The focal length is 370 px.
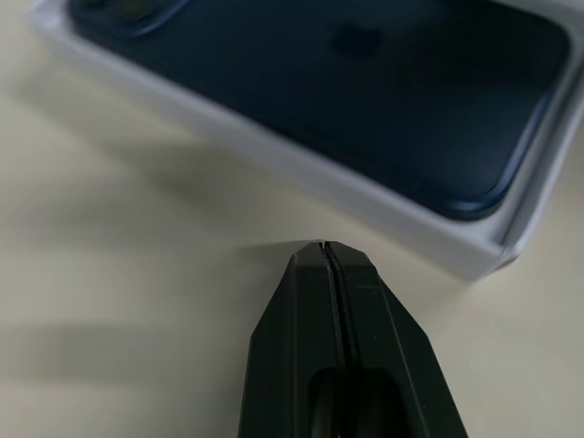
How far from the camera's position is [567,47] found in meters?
0.120

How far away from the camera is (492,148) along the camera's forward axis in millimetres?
104

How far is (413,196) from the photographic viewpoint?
4.04 inches

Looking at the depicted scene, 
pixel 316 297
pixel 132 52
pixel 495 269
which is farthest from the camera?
pixel 132 52

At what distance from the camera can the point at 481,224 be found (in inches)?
3.96

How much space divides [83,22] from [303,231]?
0.110m

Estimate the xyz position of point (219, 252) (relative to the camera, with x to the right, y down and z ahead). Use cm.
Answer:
(-2.2, 1.0, 11.0)

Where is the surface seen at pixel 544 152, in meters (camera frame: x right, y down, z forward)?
(0.072, -0.019, 0.105)

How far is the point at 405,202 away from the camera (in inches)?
4.01

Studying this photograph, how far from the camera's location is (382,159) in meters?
0.103

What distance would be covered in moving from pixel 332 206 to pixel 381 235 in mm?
17

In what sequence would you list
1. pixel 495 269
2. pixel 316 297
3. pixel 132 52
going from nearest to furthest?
pixel 316 297 → pixel 495 269 → pixel 132 52

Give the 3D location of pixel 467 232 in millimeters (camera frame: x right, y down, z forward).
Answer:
(47, 4, 99)

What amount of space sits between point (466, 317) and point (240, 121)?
0.281 ft

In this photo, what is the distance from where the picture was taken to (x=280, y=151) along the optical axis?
110 millimetres

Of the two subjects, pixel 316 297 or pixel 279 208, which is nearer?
pixel 316 297

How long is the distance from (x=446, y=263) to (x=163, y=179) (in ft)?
0.296

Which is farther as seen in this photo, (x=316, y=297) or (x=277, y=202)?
(x=277, y=202)

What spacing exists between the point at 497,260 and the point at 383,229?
3.1 centimetres

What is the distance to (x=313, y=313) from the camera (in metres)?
0.064

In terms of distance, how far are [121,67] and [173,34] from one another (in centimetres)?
2.1

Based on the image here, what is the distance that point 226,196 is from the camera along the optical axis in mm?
117
